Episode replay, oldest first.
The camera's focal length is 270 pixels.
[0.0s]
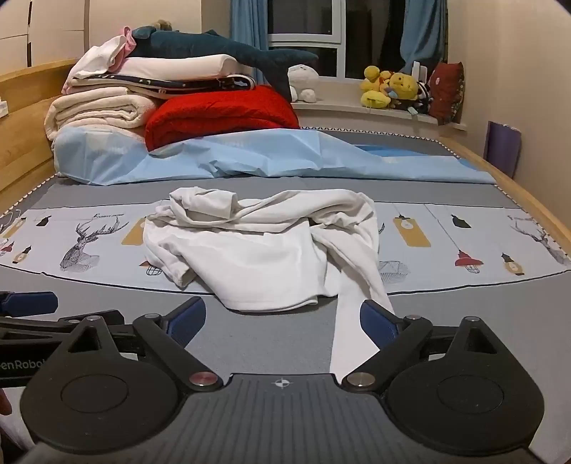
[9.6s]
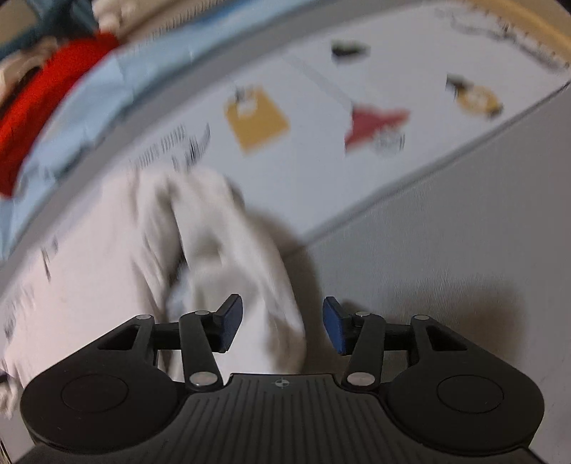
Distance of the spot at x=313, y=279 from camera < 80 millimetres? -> no
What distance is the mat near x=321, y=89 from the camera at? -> 291 millimetres
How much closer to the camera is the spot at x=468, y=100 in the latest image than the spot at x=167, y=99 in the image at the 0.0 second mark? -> 682 millimetres
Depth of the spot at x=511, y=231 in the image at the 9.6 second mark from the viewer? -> 159 millimetres
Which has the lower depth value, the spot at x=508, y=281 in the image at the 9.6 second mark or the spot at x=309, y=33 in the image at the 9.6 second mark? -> the spot at x=508, y=281 in the image at the 9.6 second mark
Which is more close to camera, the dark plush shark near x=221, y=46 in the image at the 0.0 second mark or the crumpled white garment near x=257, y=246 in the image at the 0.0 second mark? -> the crumpled white garment
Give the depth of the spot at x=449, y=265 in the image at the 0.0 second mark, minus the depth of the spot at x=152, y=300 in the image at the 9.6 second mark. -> 213 millimetres
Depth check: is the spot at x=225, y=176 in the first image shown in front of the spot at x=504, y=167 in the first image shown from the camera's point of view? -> yes
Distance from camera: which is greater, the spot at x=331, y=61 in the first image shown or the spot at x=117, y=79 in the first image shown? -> the spot at x=331, y=61 in the first image shown
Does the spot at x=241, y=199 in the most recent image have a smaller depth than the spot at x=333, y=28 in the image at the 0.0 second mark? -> yes
